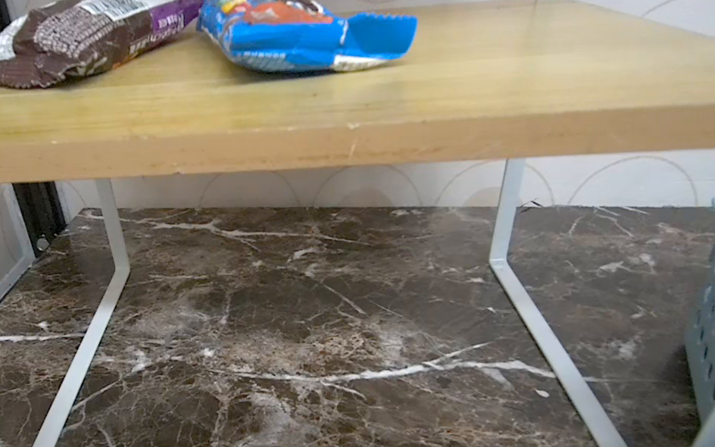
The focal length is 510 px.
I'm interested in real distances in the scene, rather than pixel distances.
**Question:** Let me check the distance from the point at (x=633, y=64) to the point at (x=68, y=76). Tell me briefly.
**Answer:** approx 202 millimetres

**Question:** What depth would a depth sensor at the camera report for the point at (x=688, y=83)? Tell me briefly.
**Answer:** Roughly 175 millimetres from the viewpoint.

**Question:** Estimate depth: the point at (x=389, y=348). Tell me briefly.
**Answer:** 320 millimetres, roughly.

